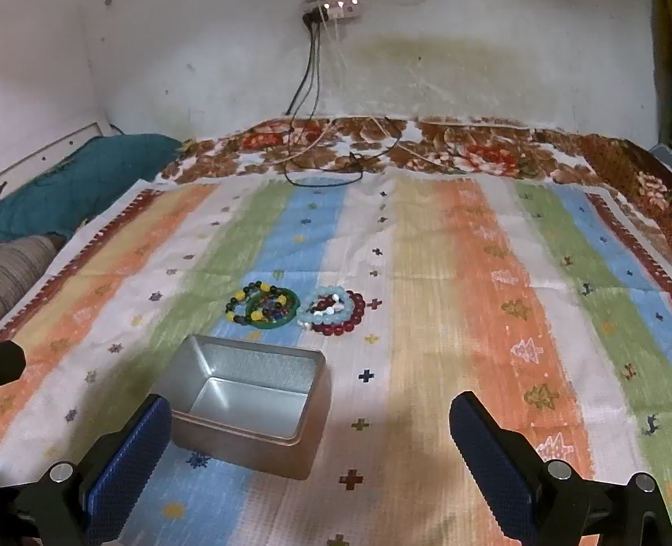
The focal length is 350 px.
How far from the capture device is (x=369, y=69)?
93.3 cm

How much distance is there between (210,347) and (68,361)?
0.254 metres

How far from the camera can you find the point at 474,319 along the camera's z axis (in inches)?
15.73

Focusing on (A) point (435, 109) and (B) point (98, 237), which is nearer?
(B) point (98, 237)

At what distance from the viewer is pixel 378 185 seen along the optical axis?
0.737 meters

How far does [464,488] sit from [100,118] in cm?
156.7

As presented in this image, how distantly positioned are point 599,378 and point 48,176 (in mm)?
1322

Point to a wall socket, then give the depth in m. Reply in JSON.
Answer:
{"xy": [332, 8], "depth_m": 0.782}

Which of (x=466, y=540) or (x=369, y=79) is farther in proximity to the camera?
(x=369, y=79)

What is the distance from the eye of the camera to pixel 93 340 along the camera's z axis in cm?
40.5

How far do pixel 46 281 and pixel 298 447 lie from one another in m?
0.690

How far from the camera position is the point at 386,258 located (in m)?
0.513

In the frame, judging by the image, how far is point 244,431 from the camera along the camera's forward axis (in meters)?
0.231

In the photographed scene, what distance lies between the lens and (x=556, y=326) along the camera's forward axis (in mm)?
377

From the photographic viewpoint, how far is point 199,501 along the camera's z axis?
0.752 ft

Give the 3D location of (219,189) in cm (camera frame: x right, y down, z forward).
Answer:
(-28.7, -21.1, 82.3)

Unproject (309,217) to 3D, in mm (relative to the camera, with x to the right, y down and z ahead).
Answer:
(-49, -105, 651)

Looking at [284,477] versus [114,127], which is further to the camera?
[114,127]
